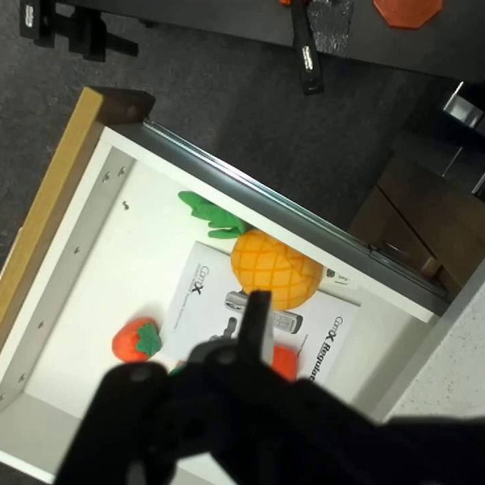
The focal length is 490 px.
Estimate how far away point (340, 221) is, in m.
1.344
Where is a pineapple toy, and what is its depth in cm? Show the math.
Position in the image: (273, 268)
Endpoints: (233, 250), (312, 295)
Size in the image = √((312 - 233)² + (295 - 250)²) = 91 px
True size ≈ 9.6 cm
Distance = focal length × true size / size in the image = 490 × 9.6 / 91 = 51.7 cm
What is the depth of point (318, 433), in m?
0.084
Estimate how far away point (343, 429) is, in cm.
8.5
